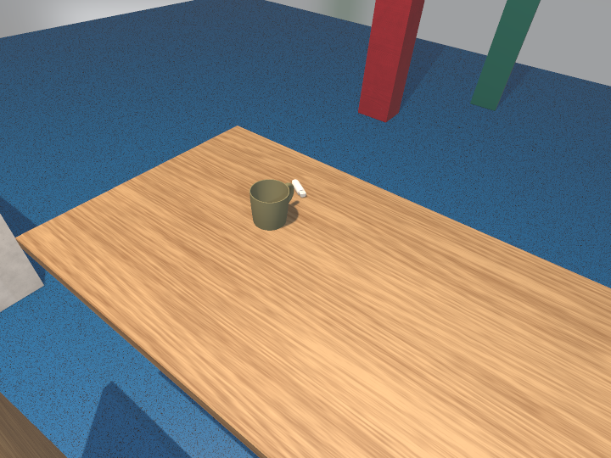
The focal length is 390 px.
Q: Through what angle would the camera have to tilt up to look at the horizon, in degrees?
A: 42
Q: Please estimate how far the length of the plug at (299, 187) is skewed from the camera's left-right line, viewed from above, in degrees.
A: 68
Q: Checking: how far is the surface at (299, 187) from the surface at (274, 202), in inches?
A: 5.8
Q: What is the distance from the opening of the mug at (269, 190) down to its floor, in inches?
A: 2.5
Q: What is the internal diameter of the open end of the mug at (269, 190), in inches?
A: 2.8
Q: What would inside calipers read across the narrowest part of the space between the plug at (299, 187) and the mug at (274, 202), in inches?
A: 1.3
